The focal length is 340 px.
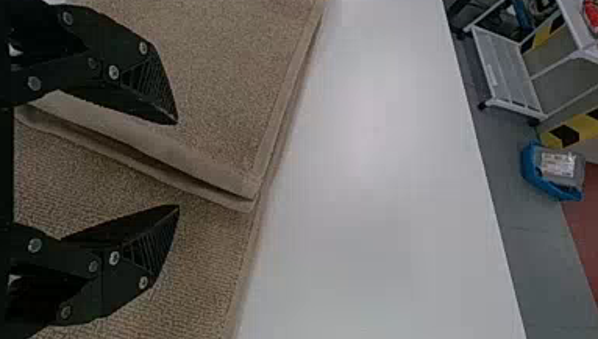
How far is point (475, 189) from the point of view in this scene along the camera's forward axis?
0.335 metres

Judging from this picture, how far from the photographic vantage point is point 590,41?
148.0 centimetres

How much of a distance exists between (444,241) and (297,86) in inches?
7.23

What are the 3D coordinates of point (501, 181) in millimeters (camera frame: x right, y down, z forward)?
(978, 60, 1632)

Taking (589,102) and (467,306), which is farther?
(589,102)

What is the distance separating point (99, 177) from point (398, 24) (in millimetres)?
357

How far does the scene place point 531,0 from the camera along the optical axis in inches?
84.55

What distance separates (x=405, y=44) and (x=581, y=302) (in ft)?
5.712

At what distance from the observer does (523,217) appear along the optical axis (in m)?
1.584

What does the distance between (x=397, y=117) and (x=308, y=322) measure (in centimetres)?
20.8

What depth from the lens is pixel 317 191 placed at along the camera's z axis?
0.267 metres

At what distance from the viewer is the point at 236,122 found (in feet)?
0.788

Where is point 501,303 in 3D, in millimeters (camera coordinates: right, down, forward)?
(174, 115, 292)

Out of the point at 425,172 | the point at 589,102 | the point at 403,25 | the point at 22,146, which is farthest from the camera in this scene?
the point at 589,102

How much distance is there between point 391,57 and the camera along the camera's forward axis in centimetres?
36.9

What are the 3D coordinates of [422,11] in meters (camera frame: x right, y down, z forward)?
(0.158, -0.203, 0.429)

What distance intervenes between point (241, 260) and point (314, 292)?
0.058 m

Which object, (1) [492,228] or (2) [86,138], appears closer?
(2) [86,138]

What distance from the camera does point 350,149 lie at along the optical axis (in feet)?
0.972

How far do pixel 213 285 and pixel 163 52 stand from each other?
16.6 centimetres

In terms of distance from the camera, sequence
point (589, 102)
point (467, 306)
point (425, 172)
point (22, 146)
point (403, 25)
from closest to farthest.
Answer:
point (22, 146) < point (467, 306) < point (425, 172) < point (403, 25) < point (589, 102)

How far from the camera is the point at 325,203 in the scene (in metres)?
0.265

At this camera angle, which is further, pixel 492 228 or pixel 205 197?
pixel 492 228
